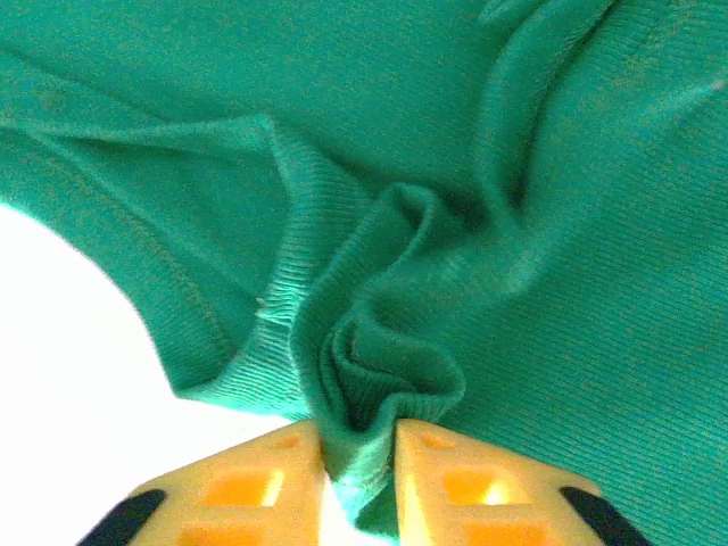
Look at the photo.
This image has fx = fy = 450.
(1) What's the distance to the green cloth @ (375, 375) from the camera position, in meters?
Solution: 0.09 m
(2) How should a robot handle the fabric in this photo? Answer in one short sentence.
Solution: Pinch a raised fold firmly and lift it slowly so it doesn't slip or snag.
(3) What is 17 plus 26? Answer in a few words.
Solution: It is 43.
(4) Between the point at (198, 73) and the point at (702, 526), which is at greater depth?
Solution: the point at (198, 73)
(5) Give me the range from the camera to the point at (668, 415). [meters]
Solution: 0.10 m
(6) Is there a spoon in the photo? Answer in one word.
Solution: No
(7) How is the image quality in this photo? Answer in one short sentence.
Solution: The image is somewhat grainy, with a washed-out white area at the lower left.
(8) Check: the point at (527, 314) nearer than 0.04 m to camera?
Solution: nope
